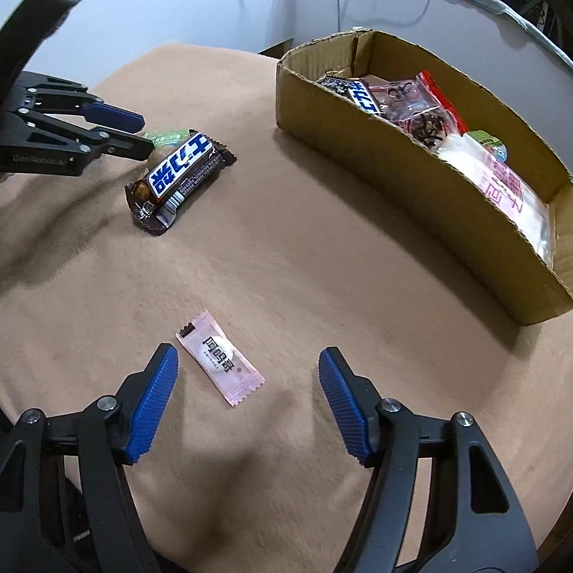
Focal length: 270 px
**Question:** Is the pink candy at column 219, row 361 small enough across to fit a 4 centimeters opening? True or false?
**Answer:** true

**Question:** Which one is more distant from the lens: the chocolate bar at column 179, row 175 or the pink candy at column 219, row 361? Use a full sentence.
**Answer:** Between the chocolate bar at column 179, row 175 and the pink candy at column 219, row 361, the one lying at greater depth is the chocolate bar.

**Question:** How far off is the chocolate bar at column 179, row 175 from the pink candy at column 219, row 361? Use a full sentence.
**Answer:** The estimated distance from the chocolate bar at column 179, row 175 to the pink candy at column 219, row 361 is 12 centimeters.

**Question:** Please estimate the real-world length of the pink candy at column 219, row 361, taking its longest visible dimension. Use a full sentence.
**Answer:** The object referred to as the pink candy at column 219, row 361 is roughly 5 centimeters long.

